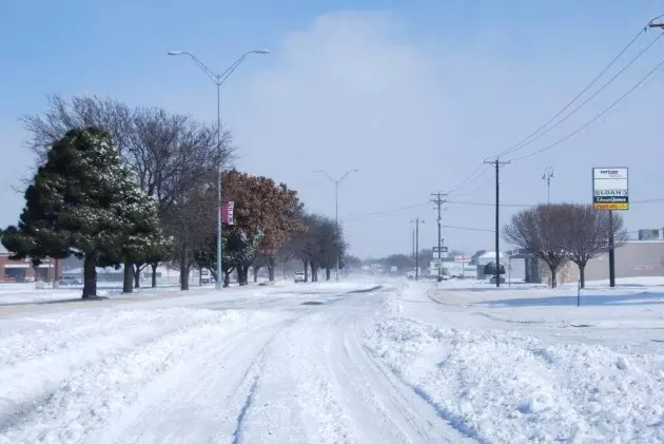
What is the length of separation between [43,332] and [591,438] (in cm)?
1427

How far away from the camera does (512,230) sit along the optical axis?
73.3 metres

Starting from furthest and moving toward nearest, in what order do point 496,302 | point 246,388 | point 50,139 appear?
point 50,139 → point 496,302 → point 246,388

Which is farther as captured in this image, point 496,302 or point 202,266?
point 202,266

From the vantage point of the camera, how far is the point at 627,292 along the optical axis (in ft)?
148

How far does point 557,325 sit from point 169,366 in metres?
14.0

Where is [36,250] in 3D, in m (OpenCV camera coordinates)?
(-14.07, 1.35, 36.78)

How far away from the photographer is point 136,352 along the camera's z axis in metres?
15.5

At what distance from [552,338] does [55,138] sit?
118 ft

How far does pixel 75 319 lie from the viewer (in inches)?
909

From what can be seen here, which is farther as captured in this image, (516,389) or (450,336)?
(450,336)

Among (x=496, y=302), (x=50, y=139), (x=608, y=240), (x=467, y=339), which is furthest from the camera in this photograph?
(x=608, y=240)

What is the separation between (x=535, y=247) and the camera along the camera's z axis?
6669 cm

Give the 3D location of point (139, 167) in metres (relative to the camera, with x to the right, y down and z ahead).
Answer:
(-11.96, -3.41, 48.06)

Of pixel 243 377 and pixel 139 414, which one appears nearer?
pixel 139 414

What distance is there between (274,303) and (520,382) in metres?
28.3

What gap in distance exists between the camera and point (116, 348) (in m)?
16.5

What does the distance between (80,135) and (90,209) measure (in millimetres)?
3758

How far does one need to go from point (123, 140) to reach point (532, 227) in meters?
36.3

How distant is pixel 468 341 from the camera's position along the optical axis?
1773 centimetres

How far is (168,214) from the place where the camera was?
47938 millimetres

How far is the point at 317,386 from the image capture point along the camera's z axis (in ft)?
39.8

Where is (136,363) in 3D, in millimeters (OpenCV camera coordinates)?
(-3565, 2575, 14094)
